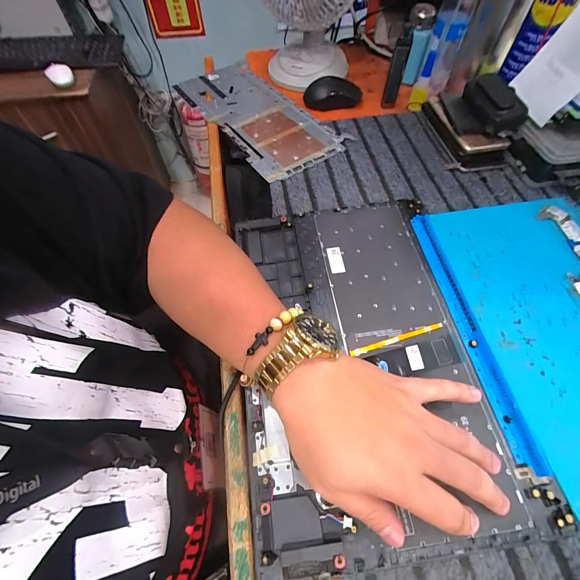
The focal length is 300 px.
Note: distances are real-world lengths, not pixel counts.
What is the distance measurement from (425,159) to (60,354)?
50.6 centimetres

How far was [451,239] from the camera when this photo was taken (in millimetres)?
380

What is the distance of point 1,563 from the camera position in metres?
0.191

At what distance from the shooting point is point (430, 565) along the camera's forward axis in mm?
223

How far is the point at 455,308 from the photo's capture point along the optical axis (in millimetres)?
329

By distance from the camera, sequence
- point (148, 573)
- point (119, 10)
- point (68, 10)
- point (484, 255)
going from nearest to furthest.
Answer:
point (148, 573) → point (484, 255) → point (68, 10) → point (119, 10)

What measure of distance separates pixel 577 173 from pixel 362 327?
38.5 centimetres

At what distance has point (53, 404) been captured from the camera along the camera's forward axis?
0.220m

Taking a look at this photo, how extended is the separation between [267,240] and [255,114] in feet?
0.971

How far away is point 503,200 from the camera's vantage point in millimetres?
423

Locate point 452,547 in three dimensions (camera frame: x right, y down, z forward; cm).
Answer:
(12.2, 19.3, 22.8)

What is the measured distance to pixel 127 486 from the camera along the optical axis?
27.8 cm

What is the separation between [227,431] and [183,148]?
1494 millimetres

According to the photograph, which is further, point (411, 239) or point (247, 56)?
point (247, 56)

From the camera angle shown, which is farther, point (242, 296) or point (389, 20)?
point (389, 20)

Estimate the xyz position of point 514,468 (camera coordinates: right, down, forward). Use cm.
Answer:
(18.6, 14.8, 25.3)

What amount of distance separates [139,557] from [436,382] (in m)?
0.280

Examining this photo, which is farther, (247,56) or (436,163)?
(247,56)

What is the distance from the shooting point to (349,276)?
1.142 feet

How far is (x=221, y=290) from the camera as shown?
0.255 meters

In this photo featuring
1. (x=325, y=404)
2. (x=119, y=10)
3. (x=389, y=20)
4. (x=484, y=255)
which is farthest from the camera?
(x=119, y=10)

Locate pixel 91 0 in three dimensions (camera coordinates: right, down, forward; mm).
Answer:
(-674, -983, 1034)

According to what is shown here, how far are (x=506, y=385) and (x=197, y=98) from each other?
65.3cm
